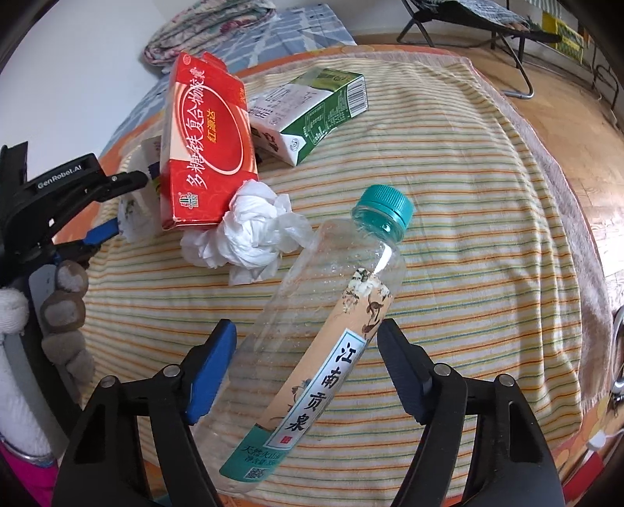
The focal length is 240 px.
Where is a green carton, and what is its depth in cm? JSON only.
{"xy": [289, 120], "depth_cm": 15.6}
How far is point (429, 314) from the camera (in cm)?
12.6
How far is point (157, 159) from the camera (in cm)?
15.9
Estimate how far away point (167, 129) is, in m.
0.112
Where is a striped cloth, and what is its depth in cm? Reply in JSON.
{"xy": [488, 298], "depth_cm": 11.7}
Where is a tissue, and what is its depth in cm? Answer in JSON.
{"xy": [261, 227], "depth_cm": 13.7}
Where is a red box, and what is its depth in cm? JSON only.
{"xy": [206, 155], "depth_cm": 12.9}
